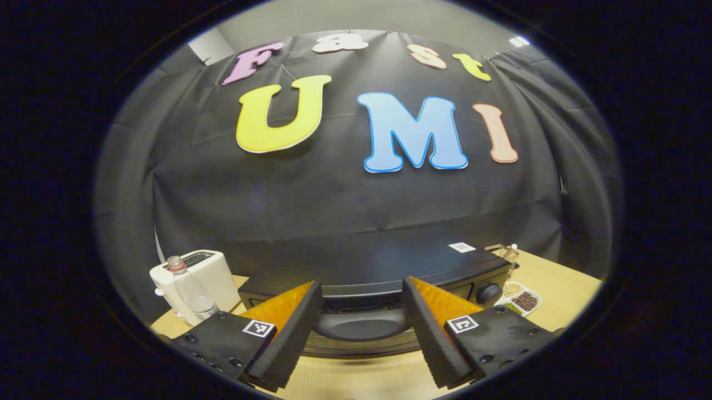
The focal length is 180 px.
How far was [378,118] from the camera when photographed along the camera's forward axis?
19.41 inches

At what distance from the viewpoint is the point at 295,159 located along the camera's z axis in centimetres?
47.9

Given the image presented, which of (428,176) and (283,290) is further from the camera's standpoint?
(428,176)

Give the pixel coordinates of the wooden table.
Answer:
[562, 283]

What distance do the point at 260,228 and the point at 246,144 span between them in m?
0.300

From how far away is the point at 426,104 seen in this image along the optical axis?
0.504 metres

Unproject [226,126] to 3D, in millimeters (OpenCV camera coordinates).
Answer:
(-462, -313, 452)

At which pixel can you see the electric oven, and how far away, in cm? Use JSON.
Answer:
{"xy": [378, 278], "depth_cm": 18.6}

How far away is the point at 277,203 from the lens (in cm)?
47.7

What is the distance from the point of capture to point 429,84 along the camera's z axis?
1.679ft

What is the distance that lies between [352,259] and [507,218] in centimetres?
64.6

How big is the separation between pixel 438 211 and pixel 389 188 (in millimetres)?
171

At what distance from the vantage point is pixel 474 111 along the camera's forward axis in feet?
1.692

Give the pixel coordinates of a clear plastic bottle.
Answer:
(189, 289)

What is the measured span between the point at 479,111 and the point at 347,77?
1.835ft

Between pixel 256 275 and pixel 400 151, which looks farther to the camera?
pixel 400 151

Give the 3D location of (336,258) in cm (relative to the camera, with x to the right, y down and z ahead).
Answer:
(-2.8, 9.3, 25.7)

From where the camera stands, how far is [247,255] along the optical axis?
0.477 meters

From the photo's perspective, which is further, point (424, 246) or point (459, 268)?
point (424, 246)

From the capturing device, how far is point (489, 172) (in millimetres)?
504
